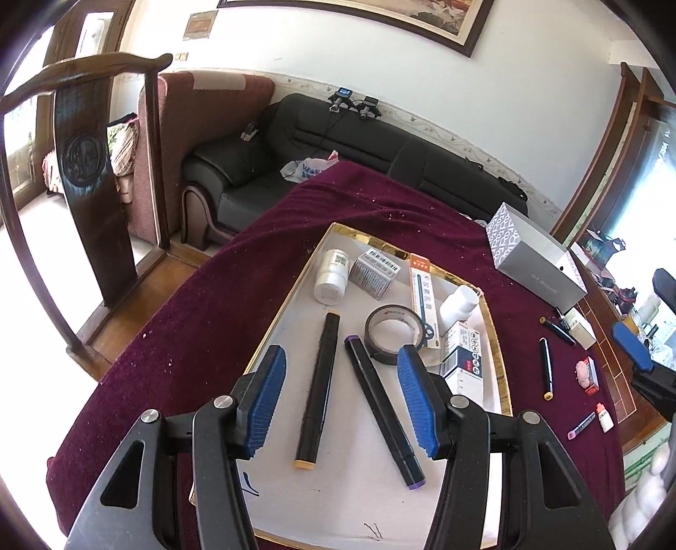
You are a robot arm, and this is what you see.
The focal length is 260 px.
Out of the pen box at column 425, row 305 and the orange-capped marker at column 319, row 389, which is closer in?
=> orange-capped marker
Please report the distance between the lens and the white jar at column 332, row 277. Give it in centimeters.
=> 24.8
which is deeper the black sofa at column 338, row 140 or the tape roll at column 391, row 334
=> black sofa
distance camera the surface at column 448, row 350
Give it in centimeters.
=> 24.7
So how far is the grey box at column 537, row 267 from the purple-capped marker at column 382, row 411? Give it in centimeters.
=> 50.4
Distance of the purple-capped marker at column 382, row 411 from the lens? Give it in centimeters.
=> 18.5
